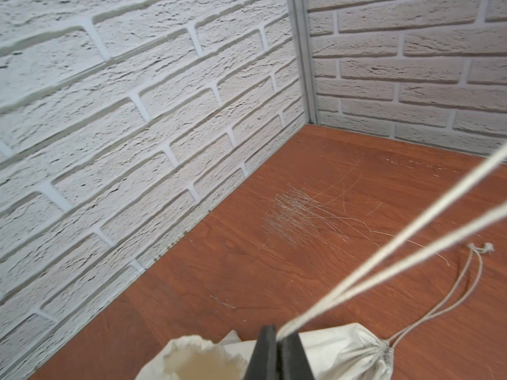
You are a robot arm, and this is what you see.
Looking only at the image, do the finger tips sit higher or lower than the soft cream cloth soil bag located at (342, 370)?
higher
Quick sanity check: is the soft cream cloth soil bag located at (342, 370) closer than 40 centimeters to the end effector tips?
yes
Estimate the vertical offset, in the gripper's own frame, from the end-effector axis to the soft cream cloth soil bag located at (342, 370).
down by 17.3 centimeters
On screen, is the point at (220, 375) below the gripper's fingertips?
yes
